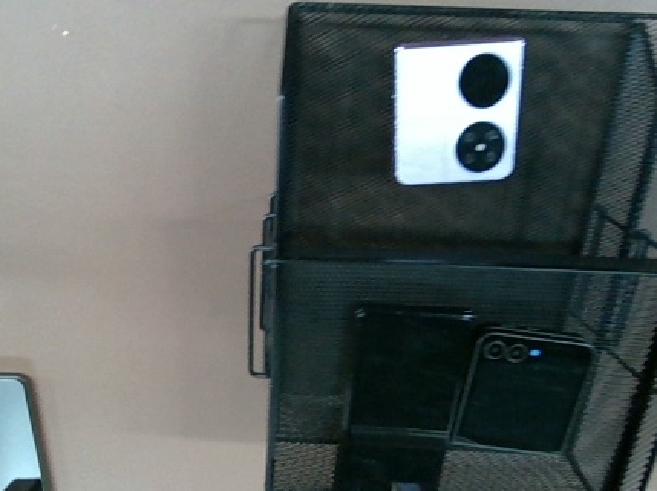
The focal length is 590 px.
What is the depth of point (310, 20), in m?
0.424
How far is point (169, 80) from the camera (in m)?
0.445
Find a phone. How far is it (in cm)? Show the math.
Position in the image: (529, 375)
Endpoints: (468, 378), (579, 407)
Span in the image = sqrt((579 - 468)^2 + (407 - 378)^2) = 115 px
Actual span ≈ 7.3 cm
Distance = focal length * actual span / span in the image = 590 * 7.3 / 115 = 37.5 cm
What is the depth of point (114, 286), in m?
0.512
